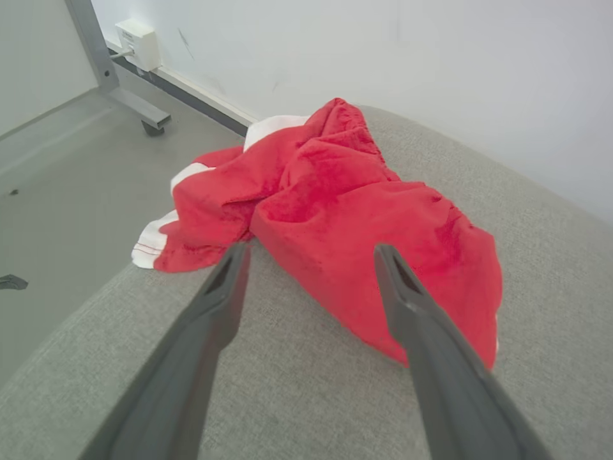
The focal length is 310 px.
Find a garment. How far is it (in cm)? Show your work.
Location: (352, 216)
Endpoints: (189, 164), (501, 278)
Size in the image = √((501 − 189)² + (278 − 164)²) = 332 px
True size ≈ 20.3 cm
Depth = focal length × true size ÷ size in the image = 310 × 20.3 ÷ 332 = 19.0 cm
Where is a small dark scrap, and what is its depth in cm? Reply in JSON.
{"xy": [11, 281], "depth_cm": 52.9}
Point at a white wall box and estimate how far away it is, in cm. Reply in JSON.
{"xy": [136, 41], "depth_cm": 73.2}
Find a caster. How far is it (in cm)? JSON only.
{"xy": [153, 130], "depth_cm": 76.7}
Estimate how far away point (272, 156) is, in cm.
19.4
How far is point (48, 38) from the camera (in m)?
0.582
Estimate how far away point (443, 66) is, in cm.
44.0
